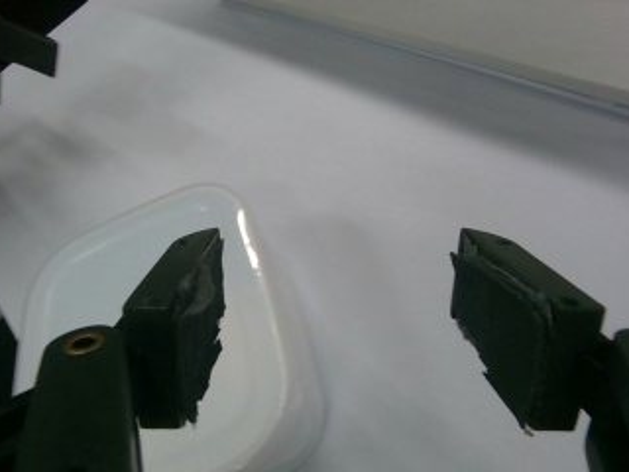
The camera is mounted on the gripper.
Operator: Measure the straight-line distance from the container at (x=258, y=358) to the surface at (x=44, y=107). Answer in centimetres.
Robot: 38.2cm.
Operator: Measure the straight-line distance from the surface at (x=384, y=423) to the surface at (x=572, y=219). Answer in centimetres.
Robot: 12.8cm.
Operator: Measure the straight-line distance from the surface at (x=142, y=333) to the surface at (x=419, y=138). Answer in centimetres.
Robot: 21.6cm.
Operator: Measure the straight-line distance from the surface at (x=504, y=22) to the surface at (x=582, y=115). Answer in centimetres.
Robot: 7.7cm.
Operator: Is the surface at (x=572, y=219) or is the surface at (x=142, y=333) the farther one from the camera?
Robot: The surface at (x=572, y=219).
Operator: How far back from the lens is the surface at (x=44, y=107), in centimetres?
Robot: 39.4cm.
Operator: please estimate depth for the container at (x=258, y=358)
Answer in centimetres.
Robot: 14.5cm.
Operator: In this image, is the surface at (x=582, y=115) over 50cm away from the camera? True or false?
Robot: False.
